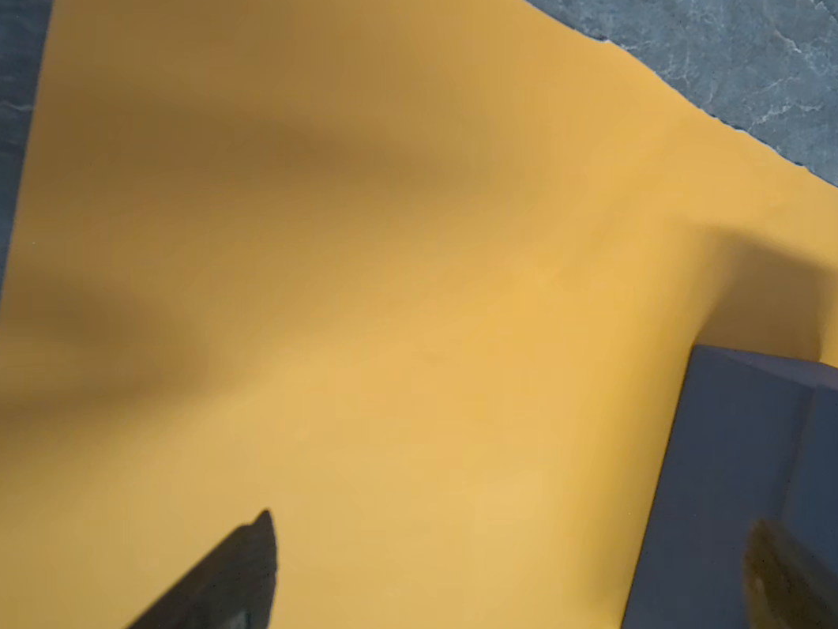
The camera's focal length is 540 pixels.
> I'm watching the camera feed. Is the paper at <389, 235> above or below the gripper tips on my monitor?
Above
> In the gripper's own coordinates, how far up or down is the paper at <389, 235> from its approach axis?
Up: 1.1 in
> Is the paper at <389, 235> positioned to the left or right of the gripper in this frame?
Left
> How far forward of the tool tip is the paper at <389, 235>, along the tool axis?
Around 2.7 in
